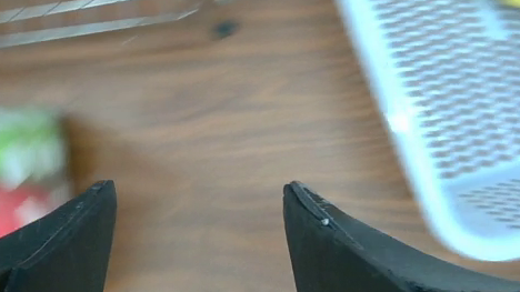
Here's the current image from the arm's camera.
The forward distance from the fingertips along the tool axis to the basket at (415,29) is 0.243 meters.
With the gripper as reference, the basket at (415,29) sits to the right.
